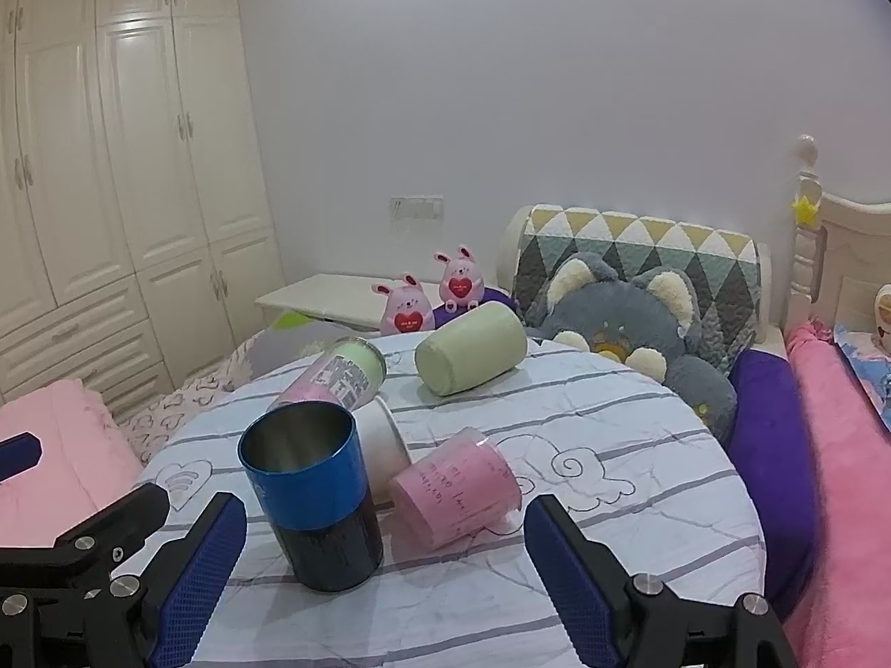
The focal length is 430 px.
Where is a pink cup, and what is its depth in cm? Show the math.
Location: (453, 493)
Endpoints: (407, 520), (504, 460)
Span in the image = √((504 - 407)² + (520 - 460)²) = 114 px
Real span ≈ 7.1 cm
Distance from the camera = focal length × real span / span in the image = 430 × 7.1 / 114 = 26.8 cm
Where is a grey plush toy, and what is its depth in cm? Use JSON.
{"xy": [633, 330], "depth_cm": 77.9}
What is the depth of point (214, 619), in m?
0.231
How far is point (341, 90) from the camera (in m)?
1.384
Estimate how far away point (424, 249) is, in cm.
151.6
